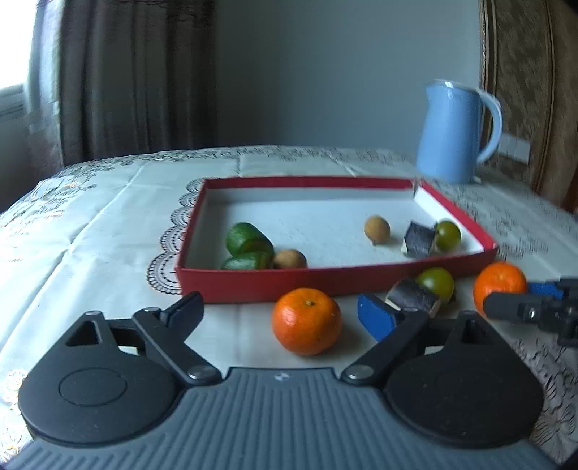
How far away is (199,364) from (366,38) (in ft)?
4.38

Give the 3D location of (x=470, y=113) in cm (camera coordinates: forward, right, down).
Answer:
(44.6, 41.8, -25.6)

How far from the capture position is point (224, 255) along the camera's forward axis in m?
0.25

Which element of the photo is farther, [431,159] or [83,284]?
[431,159]

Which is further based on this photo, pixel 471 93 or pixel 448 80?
pixel 448 80

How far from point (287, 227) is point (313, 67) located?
3.530ft

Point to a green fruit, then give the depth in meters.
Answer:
[448, 236], 0.257 meters

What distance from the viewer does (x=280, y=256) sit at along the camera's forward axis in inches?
8.47

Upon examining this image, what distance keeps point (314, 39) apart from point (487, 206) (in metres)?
1.05

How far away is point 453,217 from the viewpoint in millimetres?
301

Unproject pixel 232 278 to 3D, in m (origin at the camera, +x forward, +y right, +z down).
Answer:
(0.181, -0.033, 0.033)

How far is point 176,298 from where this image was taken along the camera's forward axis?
199 mm

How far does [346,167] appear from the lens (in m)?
0.52

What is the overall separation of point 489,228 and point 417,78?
98.0 centimetres

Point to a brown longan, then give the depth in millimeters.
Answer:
(290, 259), 212 millimeters

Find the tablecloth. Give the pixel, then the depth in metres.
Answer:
[90,235], 0.266 metres

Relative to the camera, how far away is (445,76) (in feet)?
3.01

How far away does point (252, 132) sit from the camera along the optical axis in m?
1.26

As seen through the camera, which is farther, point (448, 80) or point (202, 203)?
point (448, 80)

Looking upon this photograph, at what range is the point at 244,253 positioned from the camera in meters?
0.21
